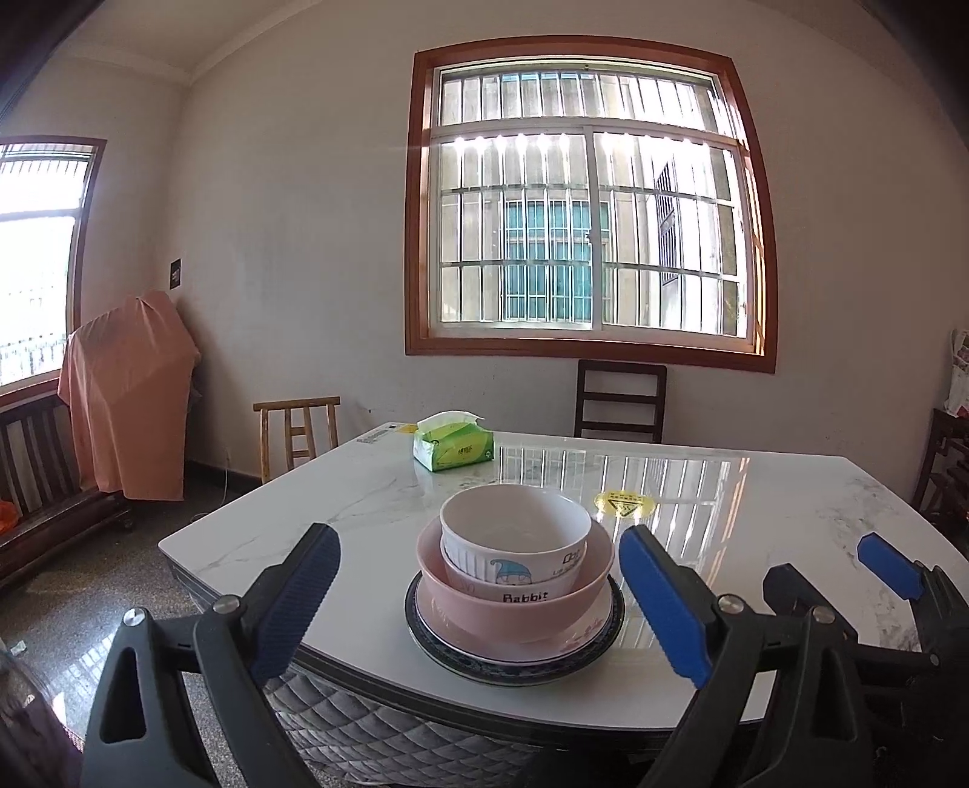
The image puts the green tissue pack near x=449, y=439 at a depth of 68.9 centimetres.
The physical width of the green tissue pack near x=449, y=439 comes out to 15.1 centimetres.
The distance separating the green tissue pack near x=449, y=439 and the pink bowl near x=486, y=619 is roughly 48.3 centimetres.
